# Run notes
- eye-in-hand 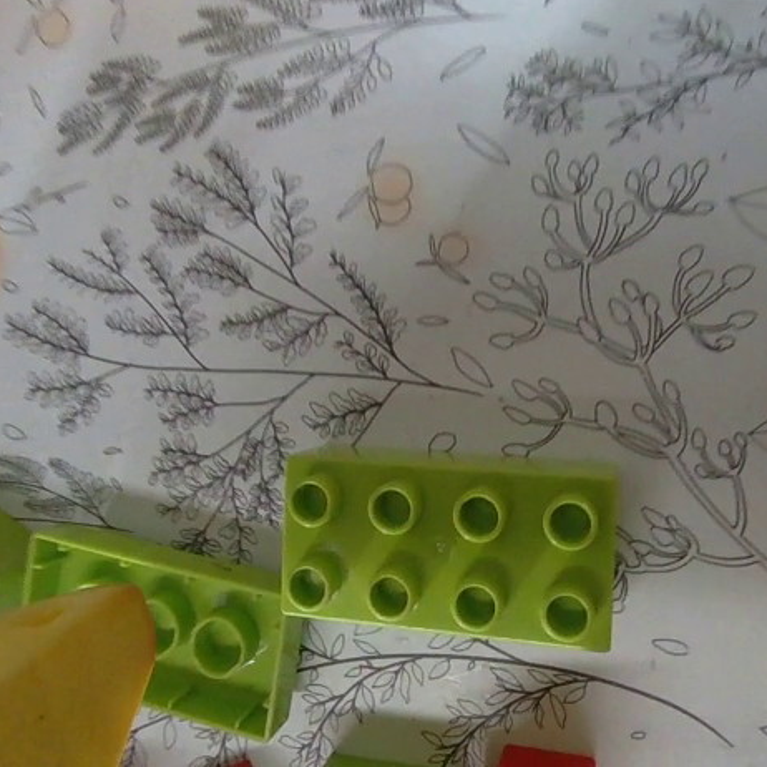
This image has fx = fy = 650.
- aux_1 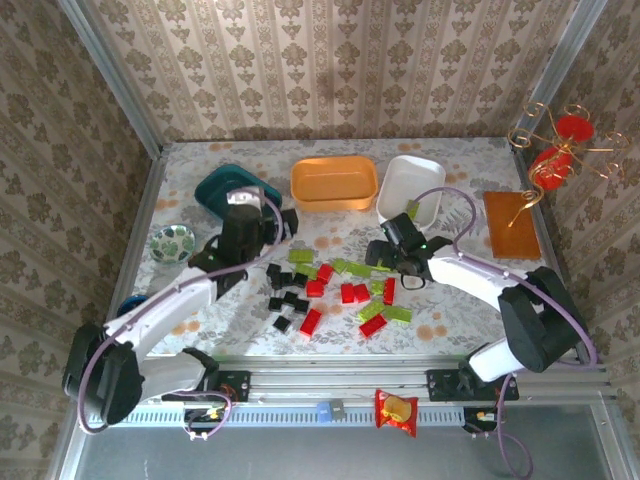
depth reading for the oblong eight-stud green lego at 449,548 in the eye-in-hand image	11.8 centimeters
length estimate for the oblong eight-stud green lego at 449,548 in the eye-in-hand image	6.3 centimeters
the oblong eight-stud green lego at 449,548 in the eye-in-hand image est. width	3.1 centimeters
